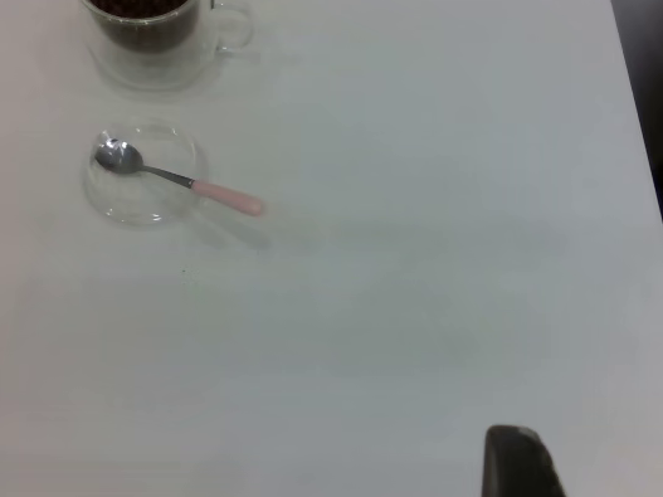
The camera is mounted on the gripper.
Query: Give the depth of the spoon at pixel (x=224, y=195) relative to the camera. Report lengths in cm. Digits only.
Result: 54.0
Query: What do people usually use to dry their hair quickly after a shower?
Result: A hair dryer
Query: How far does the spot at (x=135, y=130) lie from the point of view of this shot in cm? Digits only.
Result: 57.3
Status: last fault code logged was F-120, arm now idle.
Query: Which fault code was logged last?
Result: The last fault code logged was F-120.
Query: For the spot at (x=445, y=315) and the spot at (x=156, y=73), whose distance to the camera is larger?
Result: spot at (x=156, y=73)
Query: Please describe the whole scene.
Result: A camera looks down on a mostly empty, pale table. Near the left side, a metal spoon with a pink handle lies across a small clear dish, and a clear cup holding something dark is partly cut off at the top. A black object, likely part of the gripper, pokes in at the bottom edge.
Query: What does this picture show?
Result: It shows a pale tabletop seen from above, with a clear cup of dark contents and a pink-handled spoon resting on a small clear dish.
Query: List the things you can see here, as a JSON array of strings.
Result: ["table", "clear cup with dark contents", "small clear dish", "spoon with a pink handle", "black object at the bottom edge"]
